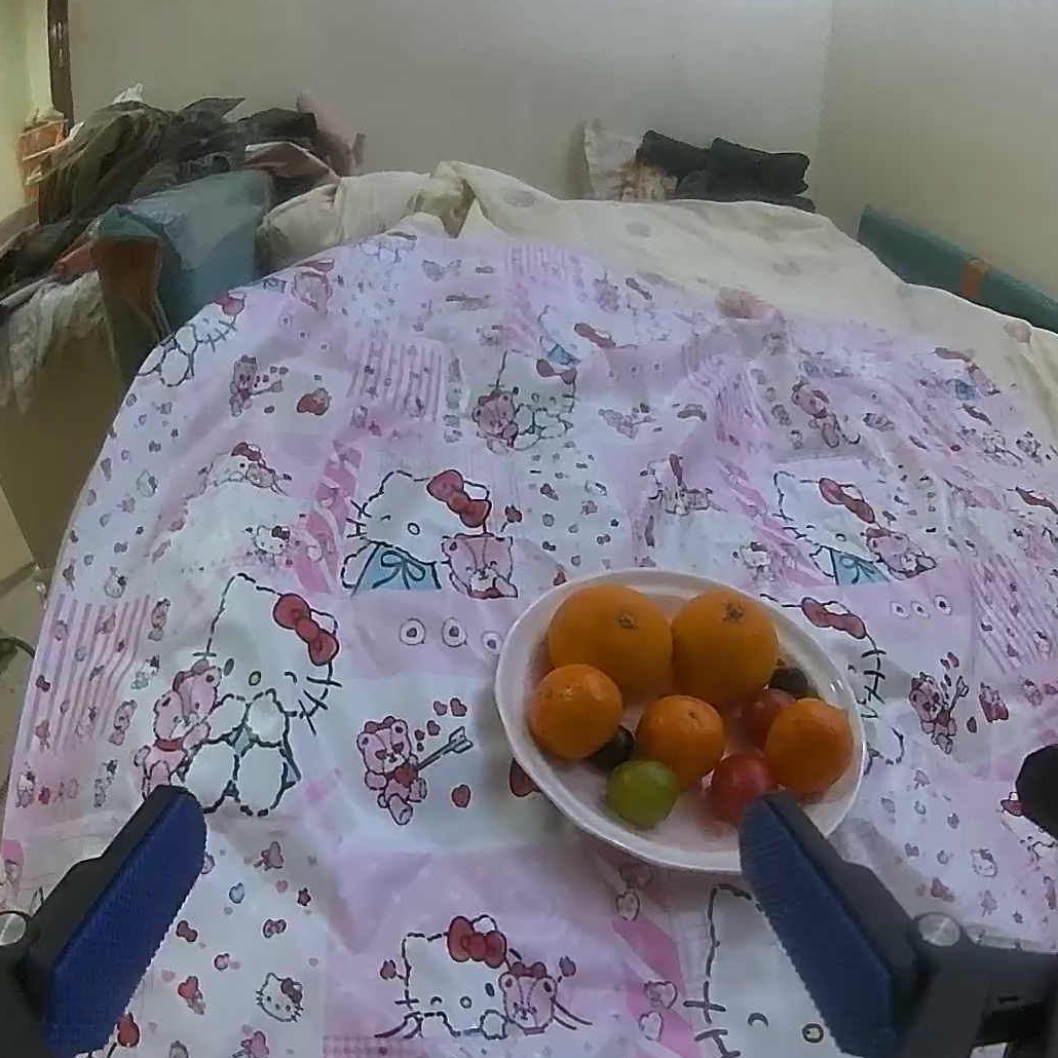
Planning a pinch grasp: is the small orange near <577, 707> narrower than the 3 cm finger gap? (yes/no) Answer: No.
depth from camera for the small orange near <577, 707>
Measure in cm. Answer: ~27.3 cm.
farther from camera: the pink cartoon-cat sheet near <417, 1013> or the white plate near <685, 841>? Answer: The white plate.
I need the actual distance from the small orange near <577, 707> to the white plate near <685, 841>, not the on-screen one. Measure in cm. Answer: ~7.9 cm.
